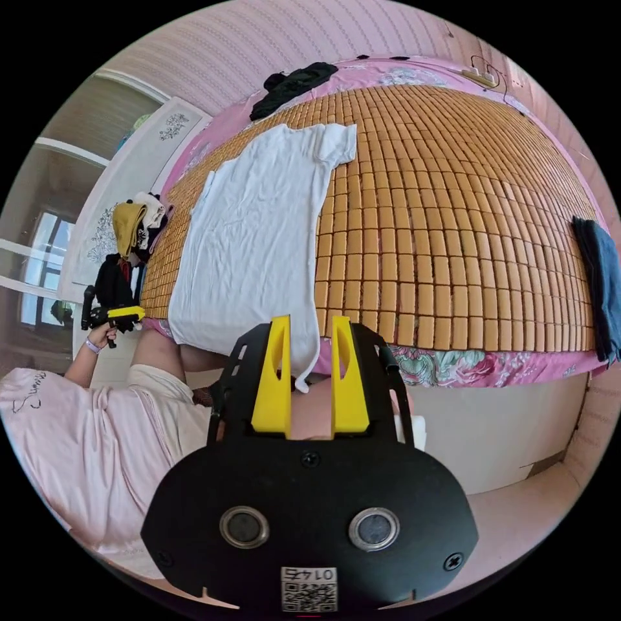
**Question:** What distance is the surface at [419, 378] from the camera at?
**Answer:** 0.201 meters

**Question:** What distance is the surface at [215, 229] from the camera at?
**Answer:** 0.378 meters

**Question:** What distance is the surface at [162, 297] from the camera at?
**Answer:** 0.469 meters

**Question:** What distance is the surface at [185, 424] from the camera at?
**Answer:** 0.250 meters

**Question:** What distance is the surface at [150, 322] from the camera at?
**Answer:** 0.516 meters

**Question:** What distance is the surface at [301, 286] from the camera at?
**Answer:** 0.256 meters

